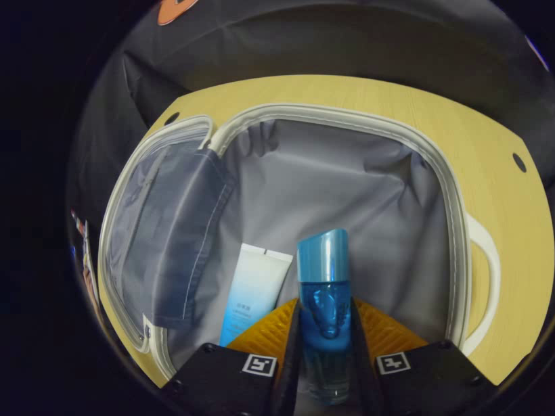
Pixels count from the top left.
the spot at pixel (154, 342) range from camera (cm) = 12.6
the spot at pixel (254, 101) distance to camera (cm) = 39.9
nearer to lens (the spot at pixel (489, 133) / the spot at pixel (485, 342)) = spot at pixel (485, 342)
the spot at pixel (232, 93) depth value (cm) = 43.0
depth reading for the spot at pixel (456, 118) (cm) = 30.0
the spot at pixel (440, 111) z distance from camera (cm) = 31.3
